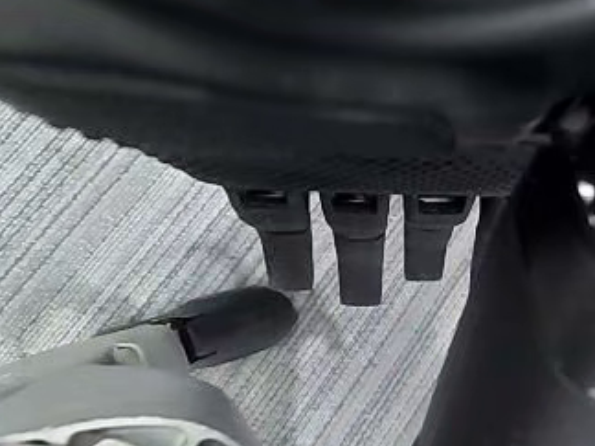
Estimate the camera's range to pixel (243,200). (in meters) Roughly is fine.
The distance from the camera to pixel (243,200) is 0.12 meters.
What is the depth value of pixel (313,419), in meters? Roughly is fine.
The estimated depth of pixel (313,419) from the camera is 0.60 meters.
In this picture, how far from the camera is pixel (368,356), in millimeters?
Pixel (368,356) sits 625 millimeters from the camera.
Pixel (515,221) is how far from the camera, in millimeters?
Measured from the camera, pixel (515,221) is 60 millimeters away.
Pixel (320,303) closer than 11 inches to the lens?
No.
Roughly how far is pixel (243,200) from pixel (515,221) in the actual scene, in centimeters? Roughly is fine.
Measured in 3D, the distance from pixel (243,200) to pixel (515,221) is 7 centimeters.
